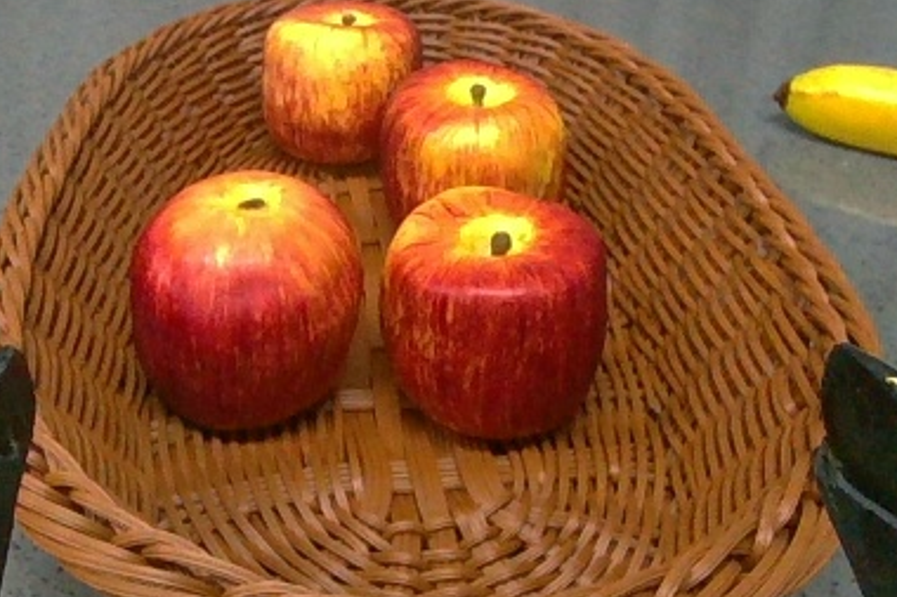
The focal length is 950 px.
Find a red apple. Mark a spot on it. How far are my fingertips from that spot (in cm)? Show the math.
Where the fingertips would meet: at (409, 363), depth ~ 10.2 cm
Red apple: at (336, 55), depth ~ 37.8 cm
Forward = object depth - fingertip depth = 37.8 - 10.2 = 27.6 cm
Right of the fingertips ~ -0.5 cm
Down from the fingertips ~ -6.5 cm
Distance = sqrt(forward**2 + right**2 + down**2) = sqrt(27.6**2 + (-0.5)**2 + (-6.5)**2) = 28.4 cm
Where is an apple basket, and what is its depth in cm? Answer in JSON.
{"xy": [378, 562], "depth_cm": 23.7}
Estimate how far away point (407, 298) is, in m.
0.261
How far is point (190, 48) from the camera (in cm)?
41.8
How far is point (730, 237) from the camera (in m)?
0.293
